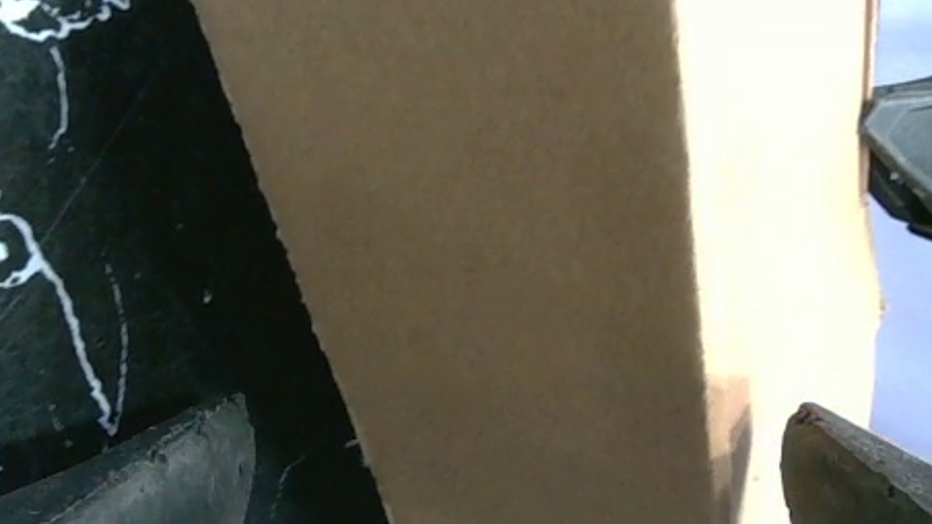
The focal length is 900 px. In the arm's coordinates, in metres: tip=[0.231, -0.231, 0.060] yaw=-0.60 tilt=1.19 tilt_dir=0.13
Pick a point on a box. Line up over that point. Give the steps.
Box: pixel (541, 23)
Spot straight below the gripper: (514, 422)
Error right in the image ≈ -0.036 m (as if seen from straight overhead; perspective puts the point's pixel right of the landing spot)
Error up in the image ≈ 0.059 m
Image right, in the arm's axes = (cos(yaw), sin(yaw)) = (cos(-0.60), sin(-0.60)) = (0.825, -0.565)
Image up, in the arm's axes = (-sin(yaw), cos(yaw)) = (0.565, 0.825)
Move = error right · image right + error up · image up = -0.036 · (0.825, -0.565) + 0.059 · (0.565, 0.825) = (0.004, 0.069) m
Goal = tip + move = (0.231, -0.231) + (0.004, 0.069) = (0.235, -0.162) m
Length of the move = √(0.004² + 0.069²) = 0.069 m
Lined up before moving (within 0.02 m)? 0.069 ≥ 0.02, so no
